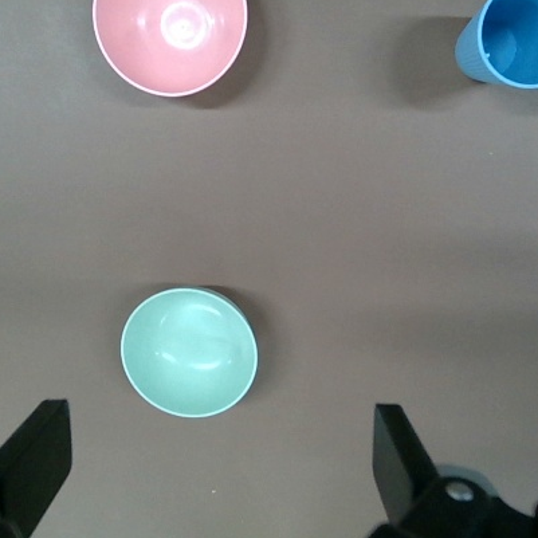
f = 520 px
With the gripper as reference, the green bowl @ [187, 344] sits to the left.
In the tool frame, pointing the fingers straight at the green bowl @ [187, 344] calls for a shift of 0.06 metres to the left and 0.11 metres down.
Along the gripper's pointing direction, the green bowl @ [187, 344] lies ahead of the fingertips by 0.38 metres.
